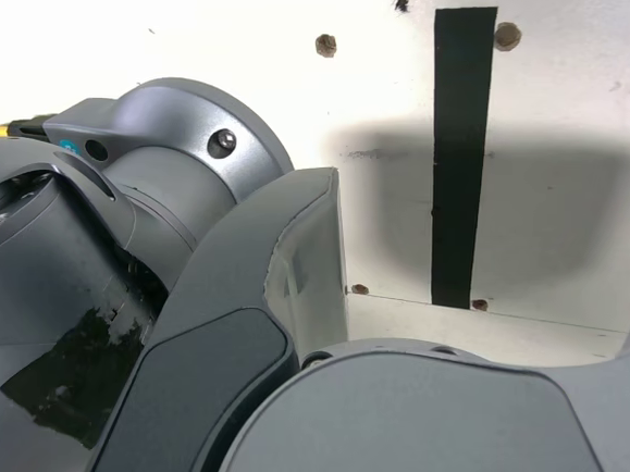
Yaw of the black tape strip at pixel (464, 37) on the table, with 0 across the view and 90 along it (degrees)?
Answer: 81°
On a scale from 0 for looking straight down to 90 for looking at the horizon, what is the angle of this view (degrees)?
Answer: 46°
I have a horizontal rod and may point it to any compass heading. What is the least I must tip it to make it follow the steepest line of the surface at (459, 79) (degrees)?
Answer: 1°
